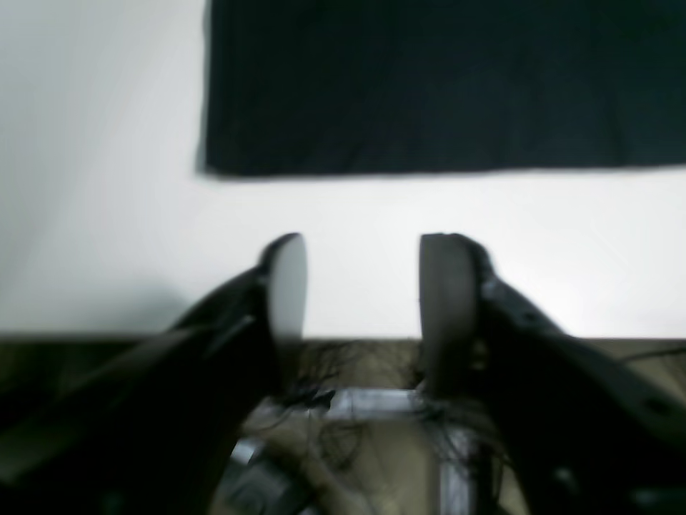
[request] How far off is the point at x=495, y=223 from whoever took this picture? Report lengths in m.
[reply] 0.203 meters.
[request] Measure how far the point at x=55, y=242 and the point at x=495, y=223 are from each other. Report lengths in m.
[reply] 0.226 meters.
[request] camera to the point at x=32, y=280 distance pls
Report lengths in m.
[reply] 0.200 meters.
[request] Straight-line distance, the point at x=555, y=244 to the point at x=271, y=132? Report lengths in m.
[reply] 0.165 meters.
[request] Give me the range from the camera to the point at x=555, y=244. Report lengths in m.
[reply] 0.199 meters.
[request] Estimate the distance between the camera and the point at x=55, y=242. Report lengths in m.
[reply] 0.205 meters.
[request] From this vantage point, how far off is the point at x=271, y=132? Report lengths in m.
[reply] 0.218 meters.
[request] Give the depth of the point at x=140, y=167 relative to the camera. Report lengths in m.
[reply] 0.215 meters.
